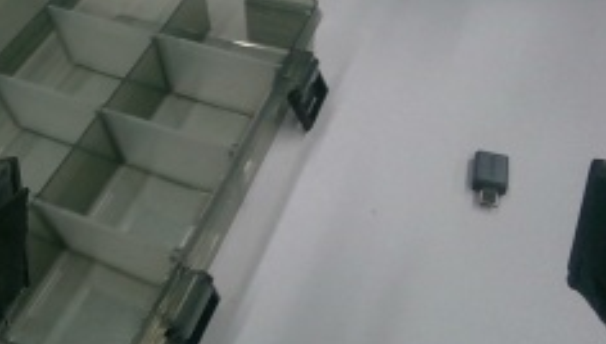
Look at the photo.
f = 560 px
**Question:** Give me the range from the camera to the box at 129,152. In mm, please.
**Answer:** About 250 mm.

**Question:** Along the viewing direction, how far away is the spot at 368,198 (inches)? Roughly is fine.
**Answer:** About 10 in.

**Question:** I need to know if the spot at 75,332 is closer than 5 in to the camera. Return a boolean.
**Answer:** False

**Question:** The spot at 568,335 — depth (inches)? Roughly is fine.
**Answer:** About 9 in.

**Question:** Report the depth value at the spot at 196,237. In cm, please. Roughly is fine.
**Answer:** About 20 cm.

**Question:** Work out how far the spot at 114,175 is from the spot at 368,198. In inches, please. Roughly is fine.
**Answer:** About 5 in.

